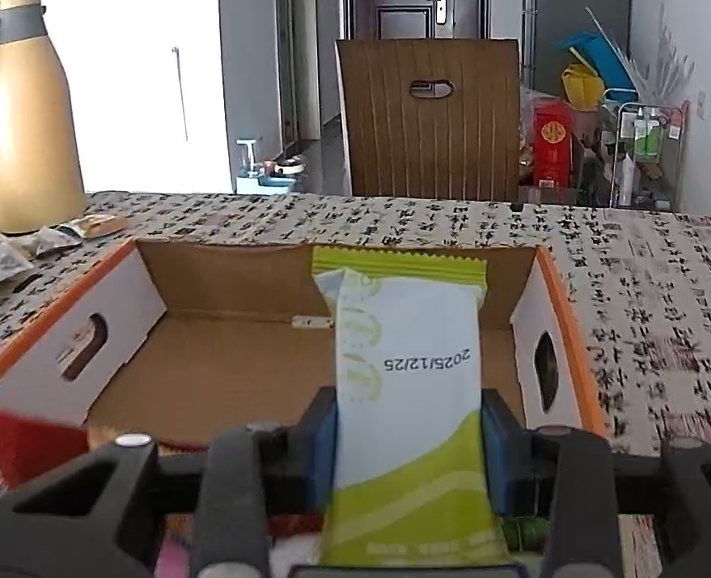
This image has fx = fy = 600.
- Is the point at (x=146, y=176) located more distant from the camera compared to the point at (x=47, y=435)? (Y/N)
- Y.
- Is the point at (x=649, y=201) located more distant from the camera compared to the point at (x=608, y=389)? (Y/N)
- Y.
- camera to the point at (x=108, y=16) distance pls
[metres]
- Roughly 2.70 m.
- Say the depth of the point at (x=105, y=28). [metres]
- Roughly 2.73 m.
